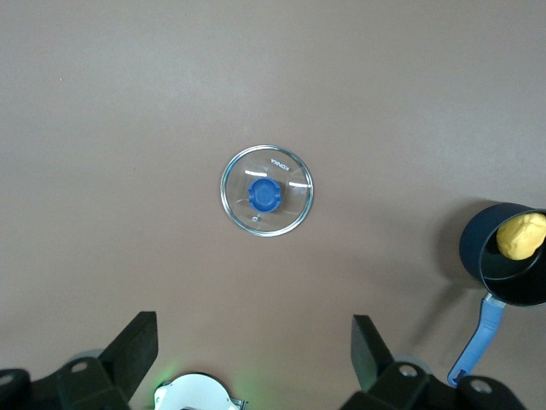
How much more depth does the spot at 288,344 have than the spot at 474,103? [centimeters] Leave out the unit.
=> 11
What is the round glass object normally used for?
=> Covering a pot or pan
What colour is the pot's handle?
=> The pot's handle is blue.
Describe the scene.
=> A clear glass lid with a round knob lies on a plain greyish-beige surface. To the right, partly cut off, is a dark pot with a yellow object in it. Black gripper fingers and a white rounded part show along the bottom edge.
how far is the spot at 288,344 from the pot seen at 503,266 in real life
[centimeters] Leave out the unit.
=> 45
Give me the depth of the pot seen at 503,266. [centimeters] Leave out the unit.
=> 62
